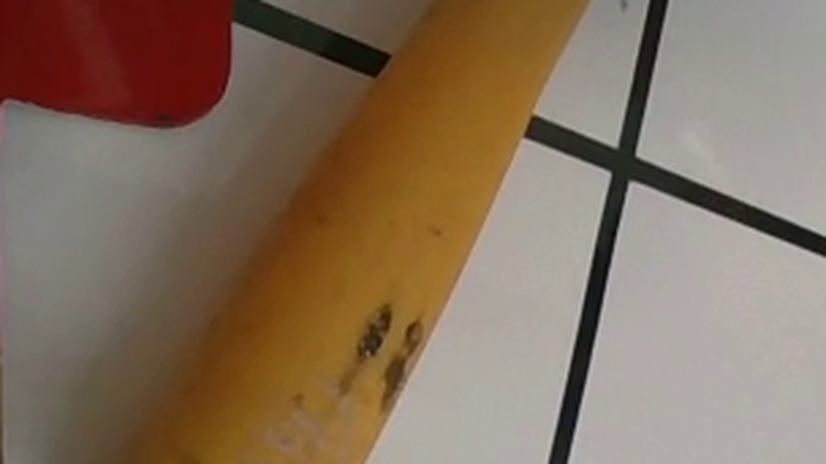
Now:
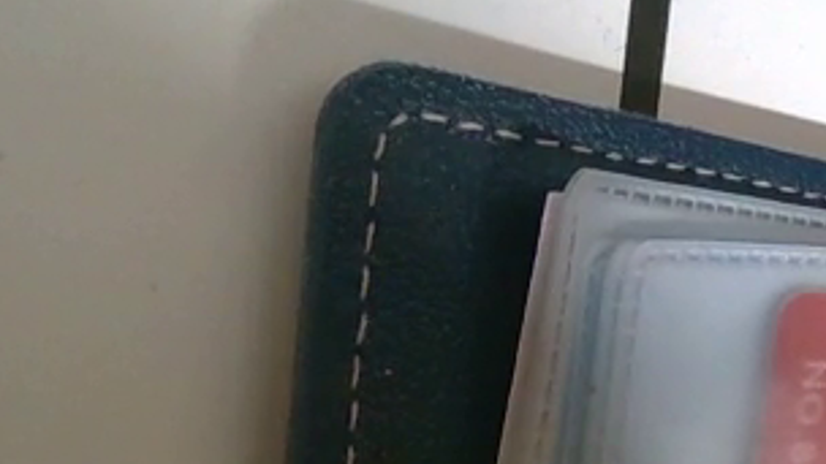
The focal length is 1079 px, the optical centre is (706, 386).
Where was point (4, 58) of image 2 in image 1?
out of view
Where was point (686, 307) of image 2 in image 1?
out of view
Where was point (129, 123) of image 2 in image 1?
out of view
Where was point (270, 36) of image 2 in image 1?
out of view
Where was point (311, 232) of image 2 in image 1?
out of view
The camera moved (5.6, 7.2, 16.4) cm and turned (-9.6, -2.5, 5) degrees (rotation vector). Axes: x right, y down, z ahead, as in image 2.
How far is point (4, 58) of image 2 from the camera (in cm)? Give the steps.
In image 1: out of view, so can't triangulate
Estimated depth ≈ 6.0 cm
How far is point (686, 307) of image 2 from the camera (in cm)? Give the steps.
In image 1: out of view, so can't triangulate
Estimated depth ≈ 7.9 cm
